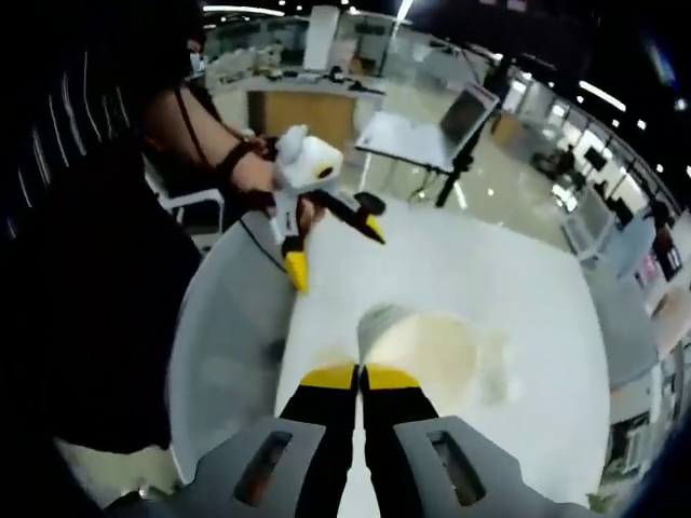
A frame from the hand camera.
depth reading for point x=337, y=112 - 5 ft.
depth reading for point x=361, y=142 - 2 ft.
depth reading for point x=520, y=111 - 11 ft.
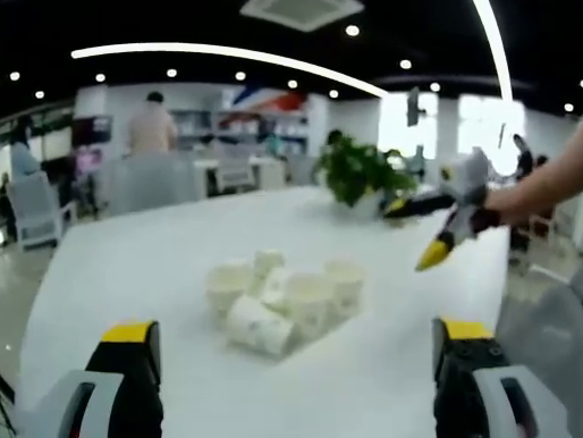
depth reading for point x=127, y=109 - 12 ft.
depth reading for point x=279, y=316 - 1 ft.
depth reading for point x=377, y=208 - 3 ft.
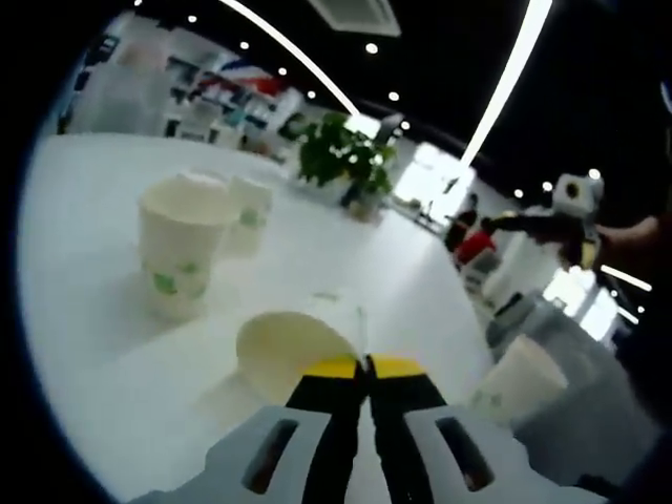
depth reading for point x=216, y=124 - 6 ft.
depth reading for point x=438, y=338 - 1 ft.
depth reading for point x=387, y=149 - 2 ft.
